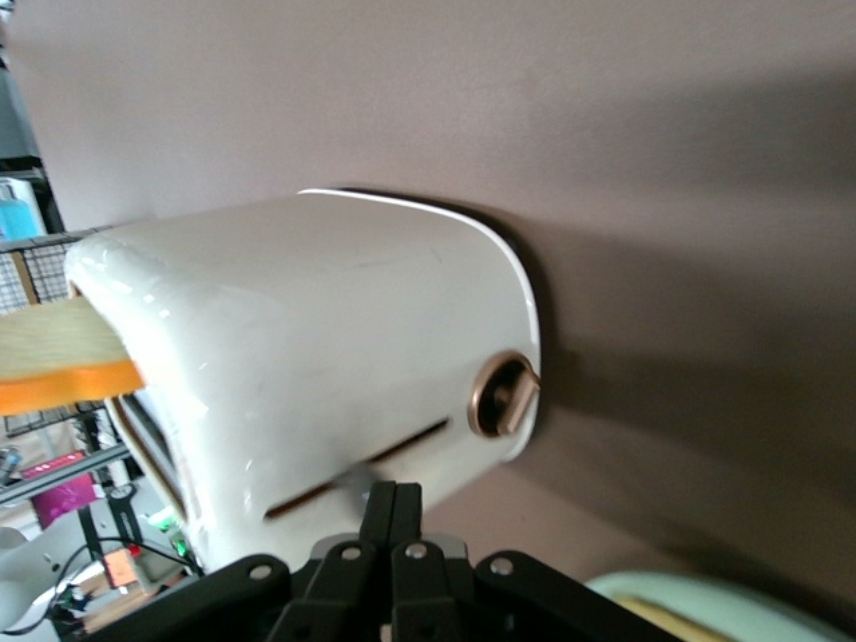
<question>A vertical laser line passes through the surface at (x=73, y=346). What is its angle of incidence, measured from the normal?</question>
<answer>roughly 87°</answer>
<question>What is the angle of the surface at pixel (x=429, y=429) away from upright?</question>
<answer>roughly 1°</answer>
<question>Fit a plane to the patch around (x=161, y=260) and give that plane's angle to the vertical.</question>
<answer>roughly 11°</answer>
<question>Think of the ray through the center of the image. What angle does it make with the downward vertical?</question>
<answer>roughly 52°</answer>
